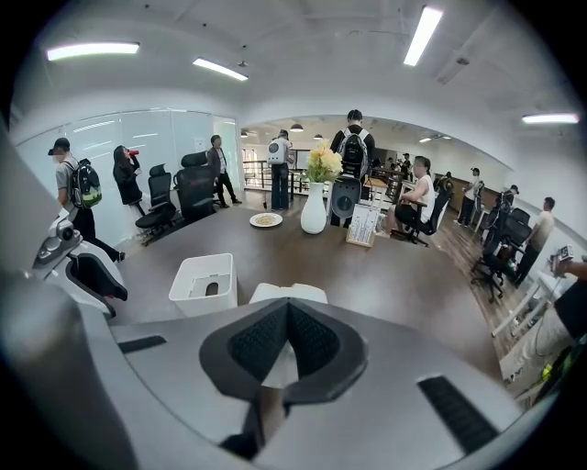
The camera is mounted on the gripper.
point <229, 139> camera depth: 11.4 ft.
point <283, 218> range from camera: 2.2 ft.
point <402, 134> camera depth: 9.1 ft.
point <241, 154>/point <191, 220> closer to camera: Point <191, 220>.
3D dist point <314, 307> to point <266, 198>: 11.9 ft.
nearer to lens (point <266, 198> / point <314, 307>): Point <314, 307>.
